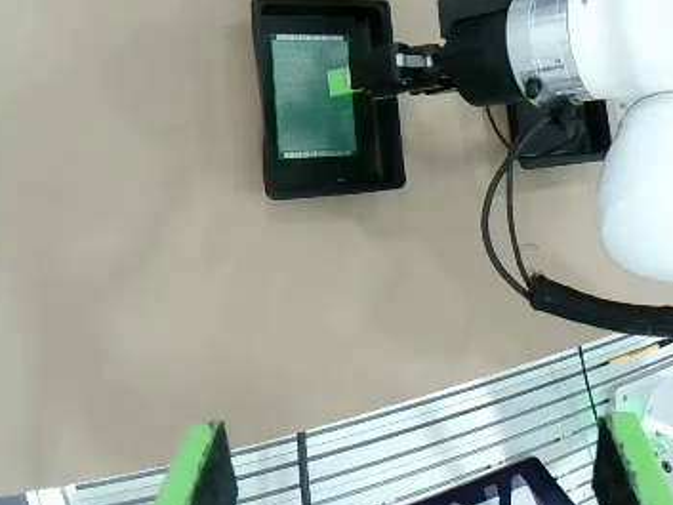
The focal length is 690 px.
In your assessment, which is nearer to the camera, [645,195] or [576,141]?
[645,195]

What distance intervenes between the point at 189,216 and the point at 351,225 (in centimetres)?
15.8

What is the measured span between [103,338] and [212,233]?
136mm

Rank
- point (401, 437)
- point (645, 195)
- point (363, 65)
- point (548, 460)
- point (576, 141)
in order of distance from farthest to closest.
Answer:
point (548, 460), point (401, 437), point (576, 141), point (363, 65), point (645, 195)

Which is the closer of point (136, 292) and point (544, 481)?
point (136, 292)

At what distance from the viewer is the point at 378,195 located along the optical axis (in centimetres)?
67.8

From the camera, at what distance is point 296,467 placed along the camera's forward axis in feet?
2.603

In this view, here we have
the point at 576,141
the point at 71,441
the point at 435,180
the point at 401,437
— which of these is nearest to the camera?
the point at 71,441

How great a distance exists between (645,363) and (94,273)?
2.715 feet

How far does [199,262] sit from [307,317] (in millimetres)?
117

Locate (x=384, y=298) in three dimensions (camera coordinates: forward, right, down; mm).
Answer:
(682, 47, 46)

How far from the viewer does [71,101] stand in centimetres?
56.5

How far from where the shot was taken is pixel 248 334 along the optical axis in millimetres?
633

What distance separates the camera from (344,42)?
2.154 feet

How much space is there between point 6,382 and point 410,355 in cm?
39.3

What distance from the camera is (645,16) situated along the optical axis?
38.3 cm

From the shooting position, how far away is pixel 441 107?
0.701 metres

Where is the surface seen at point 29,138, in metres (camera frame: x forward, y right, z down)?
(0.553, -0.269, -0.096)

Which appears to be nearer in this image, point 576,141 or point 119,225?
point 119,225

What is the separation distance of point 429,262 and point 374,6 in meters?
0.263

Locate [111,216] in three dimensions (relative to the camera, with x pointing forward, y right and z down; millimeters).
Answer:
(582, -198, -30)

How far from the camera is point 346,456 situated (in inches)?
32.26

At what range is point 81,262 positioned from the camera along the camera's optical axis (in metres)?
0.574
